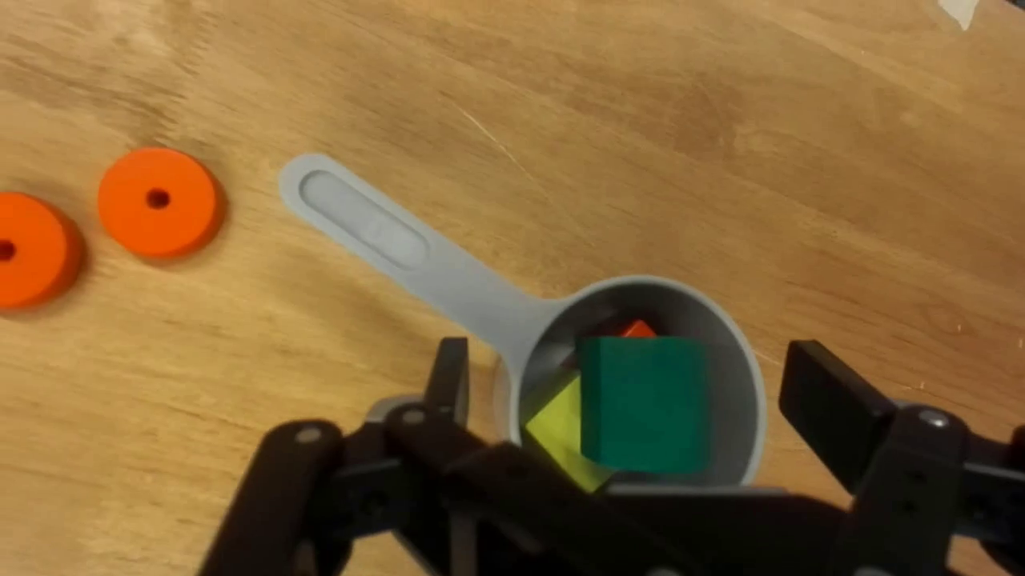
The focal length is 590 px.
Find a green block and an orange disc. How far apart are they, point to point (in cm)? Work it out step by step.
Green block: at (645, 422), depth ≈ 19.6 cm
Orange disc: at (162, 206), depth ≈ 20.0 cm
Difference in the image plane ≈ 17.9 cm
Depth difference = 20.0 - 19.6 = 0.4 cm
Distance = √(difference in the image plane² + depth difference²) = √(17.9² + 0.4²) = 17.9 cm
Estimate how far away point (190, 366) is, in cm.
20.5
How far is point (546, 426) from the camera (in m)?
0.22
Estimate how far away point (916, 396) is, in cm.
28.0
